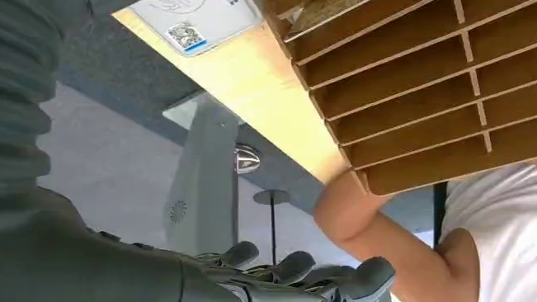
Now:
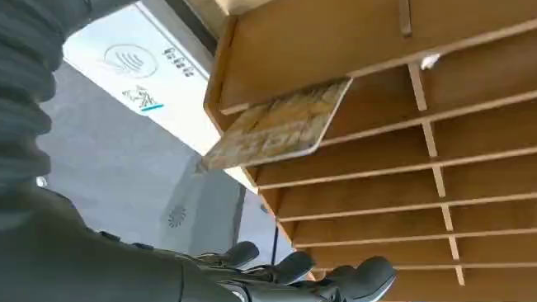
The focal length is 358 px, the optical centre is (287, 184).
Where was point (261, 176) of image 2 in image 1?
[313, 77]
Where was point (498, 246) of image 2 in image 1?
[517, 106]
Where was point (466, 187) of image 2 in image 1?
[489, 49]
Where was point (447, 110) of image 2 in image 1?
out of view
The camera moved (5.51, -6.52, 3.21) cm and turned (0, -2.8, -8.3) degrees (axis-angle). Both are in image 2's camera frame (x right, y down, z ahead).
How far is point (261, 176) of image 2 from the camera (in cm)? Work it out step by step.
Match in image 1: (313, 77)
Lens distortion: small
Without the rotation = (313, 77) rotated by (0, 2.8, 8.3) degrees = (346, 83)
Parallax in y = 83 − 176 = -93 px
Pixels from centre = 83 − 184 = -101 px
Depth = (focal length × move down − pixels from centre × move ahead) / parallax = (358 × (-6.52) − (-101) × 3.21) / (-93) = (-2334.16 − (-324.21)) / (-93) = -2009.95 / (-93) = 21.6 cm
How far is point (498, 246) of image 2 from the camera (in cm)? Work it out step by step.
Match in image 1: (517, 106)
Lens distortion: small
Without the rotation = (517, 106) rotated by (0, 2.8, 8.3) degrees = (552, 140)
Parallax in y = 140 − 246 = -106 px
Pixels from centre = 140 − 184 = -44 px
Depth = (focal length × move down − pixels from centre × move ahead) / parallax = (358 × (-6.52) − (-44) × 3.21) / (-106) = (-2334.16 − (-141.24)) / (-106) = -2192.92 / (-106) = 20.7 cm
